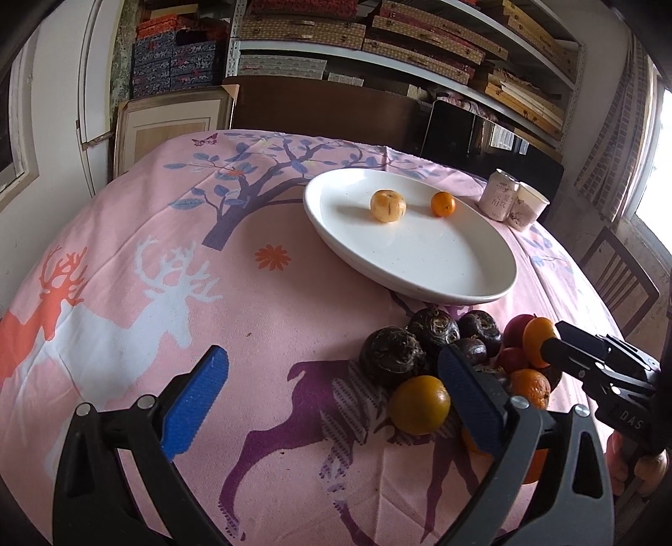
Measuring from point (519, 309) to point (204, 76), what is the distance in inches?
56.31

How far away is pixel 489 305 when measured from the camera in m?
0.24

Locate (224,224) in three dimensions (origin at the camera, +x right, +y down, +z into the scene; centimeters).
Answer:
(-11.3, -5.5, 25.2)

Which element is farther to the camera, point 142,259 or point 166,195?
point 166,195

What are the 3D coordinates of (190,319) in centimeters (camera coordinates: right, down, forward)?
(-10.3, 3.1, 16.5)

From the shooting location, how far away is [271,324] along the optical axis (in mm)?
178

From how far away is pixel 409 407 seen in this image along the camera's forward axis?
0.12 metres

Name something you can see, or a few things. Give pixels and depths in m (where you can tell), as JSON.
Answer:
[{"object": "wooden chair", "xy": [618, 282]}, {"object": "pink printed cloth", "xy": [126, 252], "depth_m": 0.186}, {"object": "white plate", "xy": [420, 290], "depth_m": 0.177}, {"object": "pale yellow fruit", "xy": [387, 205], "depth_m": 0.281}, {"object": "top orange", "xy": [538, 338], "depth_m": 0.146}, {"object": "small orange", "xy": [442, 204], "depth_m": 0.324}]

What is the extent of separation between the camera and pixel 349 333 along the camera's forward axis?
0.608ft

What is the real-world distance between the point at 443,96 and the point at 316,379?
4.576 feet

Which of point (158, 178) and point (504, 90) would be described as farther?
point (504, 90)

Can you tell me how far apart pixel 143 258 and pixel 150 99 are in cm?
121.4

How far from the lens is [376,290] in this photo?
0.22m

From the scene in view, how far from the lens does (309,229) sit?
0.27m

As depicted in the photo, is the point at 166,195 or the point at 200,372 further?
the point at 166,195

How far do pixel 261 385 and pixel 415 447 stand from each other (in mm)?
103

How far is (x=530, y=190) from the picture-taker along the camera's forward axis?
39.1 cm

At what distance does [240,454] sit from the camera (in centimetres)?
11.1
